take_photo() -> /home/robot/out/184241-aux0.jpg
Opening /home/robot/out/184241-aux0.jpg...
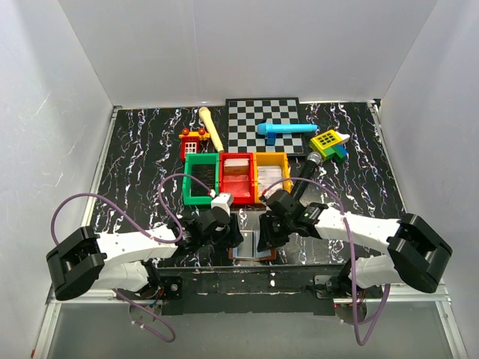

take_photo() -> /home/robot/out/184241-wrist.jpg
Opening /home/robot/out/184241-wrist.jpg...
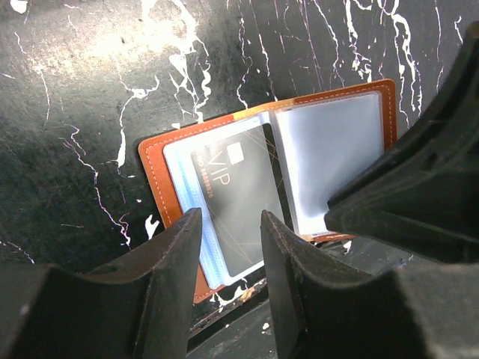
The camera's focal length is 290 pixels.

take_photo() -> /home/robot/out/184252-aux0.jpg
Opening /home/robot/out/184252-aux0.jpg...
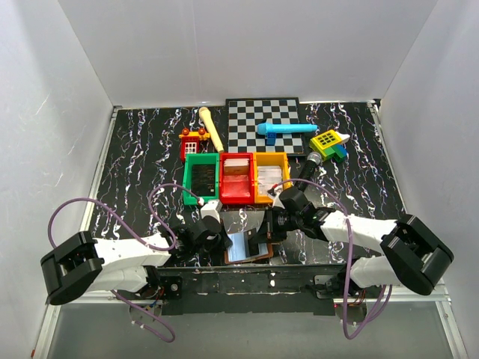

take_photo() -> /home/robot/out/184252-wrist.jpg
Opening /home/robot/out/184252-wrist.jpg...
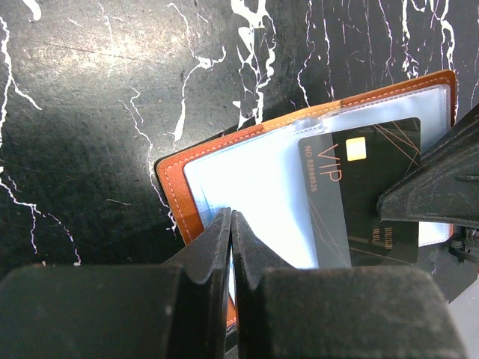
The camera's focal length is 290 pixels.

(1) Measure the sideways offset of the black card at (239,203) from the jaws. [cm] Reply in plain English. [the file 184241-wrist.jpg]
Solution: Approximately 0.5 centimeters to the right.
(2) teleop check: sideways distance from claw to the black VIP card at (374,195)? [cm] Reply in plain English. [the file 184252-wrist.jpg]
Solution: 7.2 centimeters to the right.
